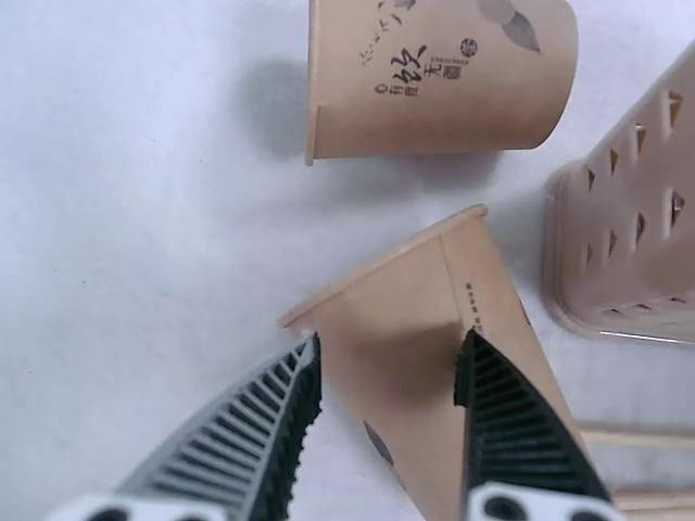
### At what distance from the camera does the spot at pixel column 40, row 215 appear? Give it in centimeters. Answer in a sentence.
Seen from the camera, the spot at pixel column 40, row 215 lies at a depth of 20.1 cm.

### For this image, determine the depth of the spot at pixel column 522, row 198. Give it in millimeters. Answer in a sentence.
The spot at pixel column 522, row 198 sits 202 mm from the camera.

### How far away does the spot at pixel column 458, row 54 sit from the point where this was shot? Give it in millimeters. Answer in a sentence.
Along the camera's viewing axis, the spot at pixel column 458, row 54 is 150 mm out.

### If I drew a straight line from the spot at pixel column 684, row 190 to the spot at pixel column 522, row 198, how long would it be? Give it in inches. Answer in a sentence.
The real-world distance between the spot at pixel column 684, row 190 and the spot at pixel column 522, row 198 is approximately 3.5 in.

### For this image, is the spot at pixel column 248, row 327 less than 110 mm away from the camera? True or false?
false

